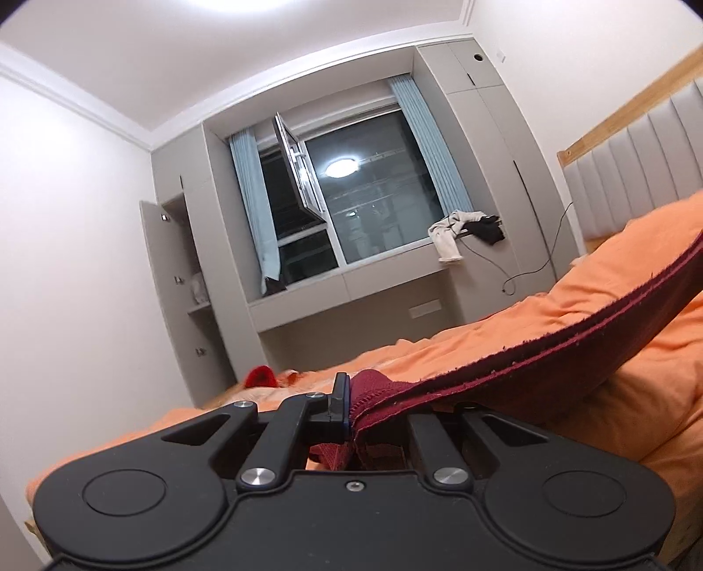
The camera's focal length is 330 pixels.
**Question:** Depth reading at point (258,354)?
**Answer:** 2.26 m

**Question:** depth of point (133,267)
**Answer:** 1.83 m

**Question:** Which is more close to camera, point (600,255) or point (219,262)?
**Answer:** point (600,255)

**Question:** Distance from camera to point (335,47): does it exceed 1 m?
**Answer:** yes

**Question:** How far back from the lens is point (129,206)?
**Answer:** 1.89 m

